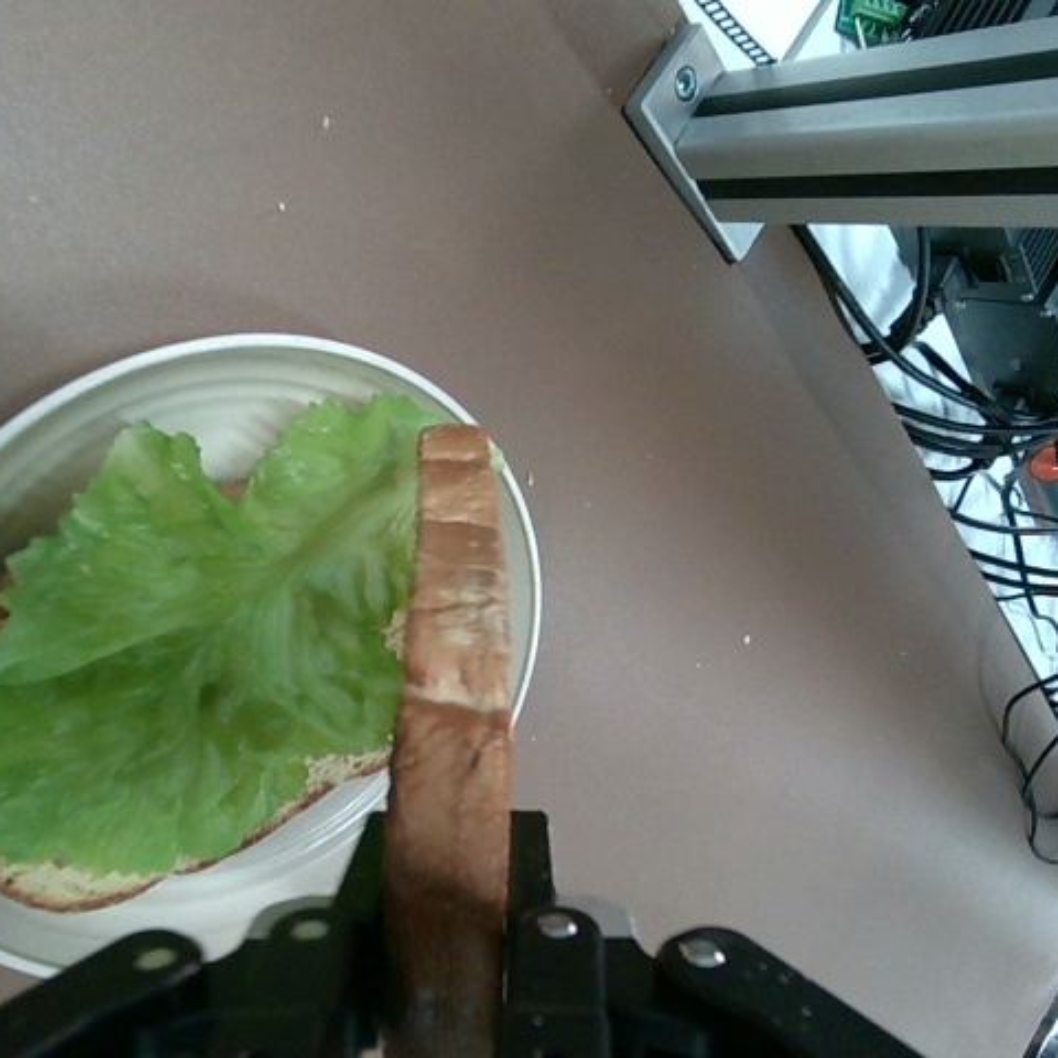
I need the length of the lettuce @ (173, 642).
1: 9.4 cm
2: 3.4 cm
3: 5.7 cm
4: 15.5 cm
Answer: 4
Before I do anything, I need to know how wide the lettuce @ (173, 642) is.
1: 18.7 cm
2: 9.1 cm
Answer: 2
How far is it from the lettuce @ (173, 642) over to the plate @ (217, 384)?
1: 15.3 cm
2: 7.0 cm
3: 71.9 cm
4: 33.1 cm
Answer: 2
